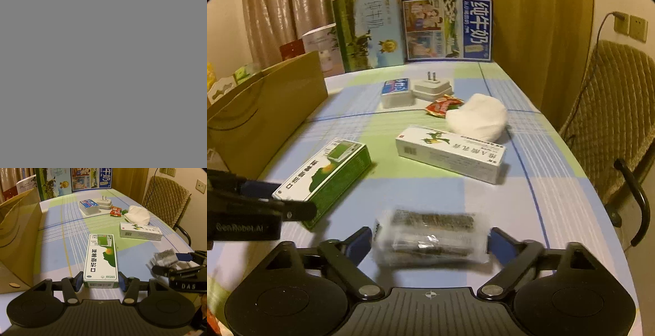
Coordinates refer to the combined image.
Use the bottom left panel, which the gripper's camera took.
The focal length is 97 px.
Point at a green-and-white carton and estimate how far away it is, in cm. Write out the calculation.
Location: (101, 258)
Endpoints: (85, 260), (116, 261)
Apparent span = sqrt((116 - 85)**2 + (261 - 260)**2) = 31 px
True span ~ 5.4 cm
Depth = focal length * true span / apparent span = 97 * 5.4 / 31 = 16.9 cm
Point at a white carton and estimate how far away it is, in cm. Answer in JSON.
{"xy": [140, 232], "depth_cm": 24.1}
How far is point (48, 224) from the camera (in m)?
0.298
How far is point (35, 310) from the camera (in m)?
0.041
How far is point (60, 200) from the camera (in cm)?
44.9
